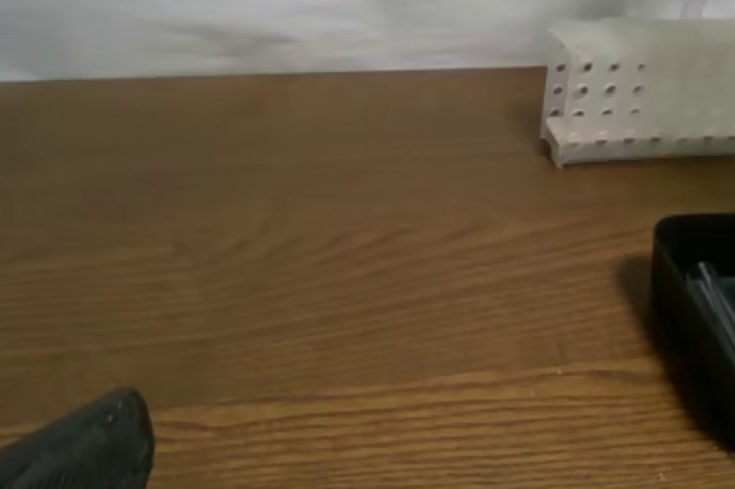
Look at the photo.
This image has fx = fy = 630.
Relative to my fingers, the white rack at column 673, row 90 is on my right.
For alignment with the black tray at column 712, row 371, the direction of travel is right.
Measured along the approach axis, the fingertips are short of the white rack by 38.4 cm.
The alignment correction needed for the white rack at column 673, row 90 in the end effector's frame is 15.0 cm right and 6.1 cm down.
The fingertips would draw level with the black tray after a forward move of 15.5 cm.
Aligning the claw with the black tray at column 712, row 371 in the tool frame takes 11.3 cm right and 12.4 cm down.
